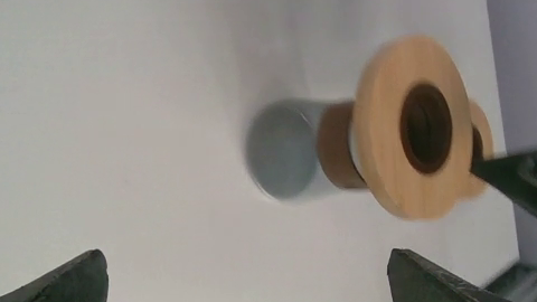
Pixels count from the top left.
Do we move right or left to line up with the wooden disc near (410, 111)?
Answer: right
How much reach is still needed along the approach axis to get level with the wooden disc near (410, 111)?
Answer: 15.9 cm
